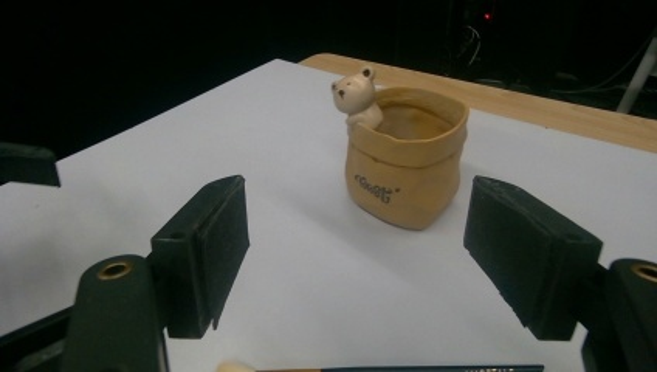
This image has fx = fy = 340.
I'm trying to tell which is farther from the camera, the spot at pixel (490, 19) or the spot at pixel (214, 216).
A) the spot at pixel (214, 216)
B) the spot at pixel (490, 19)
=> B)
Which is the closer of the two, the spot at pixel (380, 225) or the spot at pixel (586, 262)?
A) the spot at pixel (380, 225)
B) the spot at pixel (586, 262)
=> B)
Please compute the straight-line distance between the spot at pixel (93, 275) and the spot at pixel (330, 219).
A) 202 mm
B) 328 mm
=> A)
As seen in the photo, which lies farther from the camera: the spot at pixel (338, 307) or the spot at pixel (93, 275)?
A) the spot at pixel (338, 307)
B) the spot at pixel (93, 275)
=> A)
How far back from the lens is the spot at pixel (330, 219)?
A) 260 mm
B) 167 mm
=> A)
